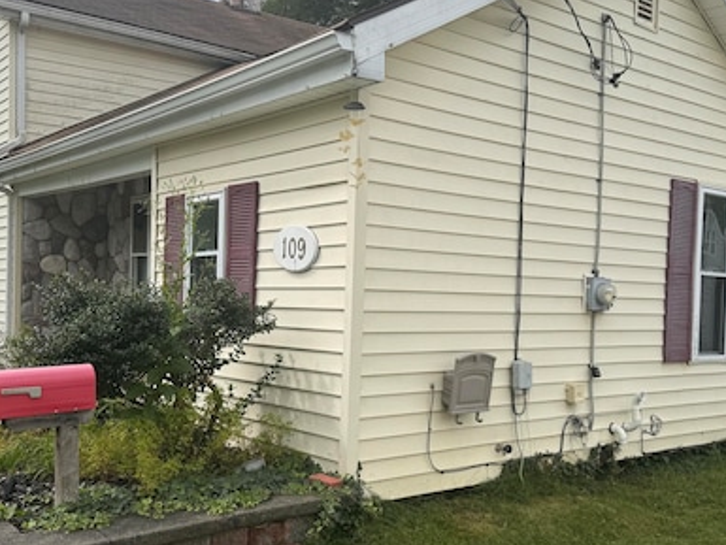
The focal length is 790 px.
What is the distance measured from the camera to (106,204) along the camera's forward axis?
10050 millimetres

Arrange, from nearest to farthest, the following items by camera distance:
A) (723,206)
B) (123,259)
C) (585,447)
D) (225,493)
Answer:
(225,493)
(585,447)
(723,206)
(123,259)

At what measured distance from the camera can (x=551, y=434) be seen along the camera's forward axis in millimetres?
5629

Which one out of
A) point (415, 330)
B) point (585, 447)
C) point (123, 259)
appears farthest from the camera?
point (123, 259)

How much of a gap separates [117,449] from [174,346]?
71 centimetres

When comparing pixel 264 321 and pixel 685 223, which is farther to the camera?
pixel 685 223

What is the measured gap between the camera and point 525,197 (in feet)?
17.8

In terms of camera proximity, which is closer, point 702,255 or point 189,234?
point 189,234

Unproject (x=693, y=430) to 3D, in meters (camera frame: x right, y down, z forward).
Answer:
(2.87, 1.38, 6.69)

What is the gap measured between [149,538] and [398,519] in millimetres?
1526

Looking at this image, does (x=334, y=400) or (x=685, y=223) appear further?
(x=685, y=223)

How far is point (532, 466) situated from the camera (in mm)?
5440

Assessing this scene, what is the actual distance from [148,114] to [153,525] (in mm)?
3377

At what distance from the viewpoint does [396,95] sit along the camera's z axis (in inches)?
188

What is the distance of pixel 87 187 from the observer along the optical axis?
912 cm

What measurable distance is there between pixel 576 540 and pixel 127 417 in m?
2.60

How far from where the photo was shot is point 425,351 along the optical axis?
4916 mm

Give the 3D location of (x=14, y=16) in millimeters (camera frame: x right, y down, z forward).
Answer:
(-4153, -3058, 9823)

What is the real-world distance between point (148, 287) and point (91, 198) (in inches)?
231

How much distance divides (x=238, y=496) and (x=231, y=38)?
938cm

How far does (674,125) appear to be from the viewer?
6.47m

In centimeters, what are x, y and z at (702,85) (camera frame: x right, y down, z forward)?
(293, -161, 672)

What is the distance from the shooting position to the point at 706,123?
6736 millimetres
